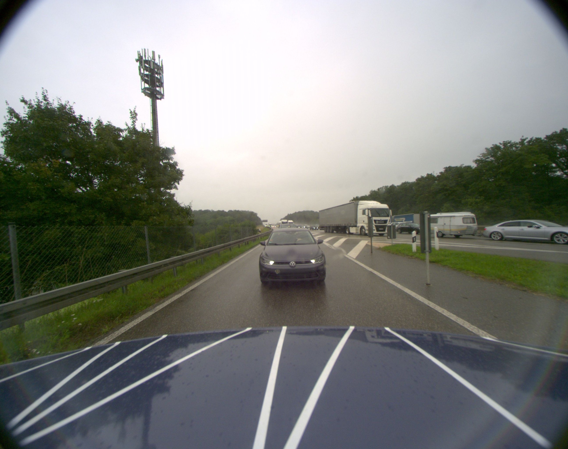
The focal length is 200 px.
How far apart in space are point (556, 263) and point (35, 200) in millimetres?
15284

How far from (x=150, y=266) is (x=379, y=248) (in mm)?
10523

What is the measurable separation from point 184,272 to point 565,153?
3829 inches

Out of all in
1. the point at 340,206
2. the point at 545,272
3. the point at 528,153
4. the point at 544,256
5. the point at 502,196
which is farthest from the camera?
the point at 502,196

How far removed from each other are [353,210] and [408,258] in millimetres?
16504

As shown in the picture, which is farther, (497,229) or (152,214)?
(497,229)

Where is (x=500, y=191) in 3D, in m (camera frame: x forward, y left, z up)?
(58.93, -63.56, 10.33)

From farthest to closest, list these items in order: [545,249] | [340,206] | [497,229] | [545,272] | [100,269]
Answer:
[340,206] > [497,229] > [545,249] > [100,269] > [545,272]

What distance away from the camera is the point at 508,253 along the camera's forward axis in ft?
27.3

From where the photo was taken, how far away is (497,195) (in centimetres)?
5889

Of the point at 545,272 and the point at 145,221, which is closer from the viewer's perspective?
the point at 545,272

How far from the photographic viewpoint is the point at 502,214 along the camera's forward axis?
56.0 metres

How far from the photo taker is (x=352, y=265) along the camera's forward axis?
772 centimetres

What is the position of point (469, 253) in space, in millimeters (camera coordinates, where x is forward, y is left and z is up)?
(8474, -7816, -1132)

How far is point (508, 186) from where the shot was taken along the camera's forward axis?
64662mm

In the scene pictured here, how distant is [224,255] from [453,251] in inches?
454

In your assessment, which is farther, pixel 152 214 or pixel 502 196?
pixel 502 196

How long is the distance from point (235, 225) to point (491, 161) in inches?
3037

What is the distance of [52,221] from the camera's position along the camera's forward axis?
19.0ft

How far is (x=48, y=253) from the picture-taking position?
18.4 feet

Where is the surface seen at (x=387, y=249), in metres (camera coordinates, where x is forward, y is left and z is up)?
(10.14, -5.23, -1.17)

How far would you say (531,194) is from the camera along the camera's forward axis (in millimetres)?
61448

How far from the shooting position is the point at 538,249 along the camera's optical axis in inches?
371
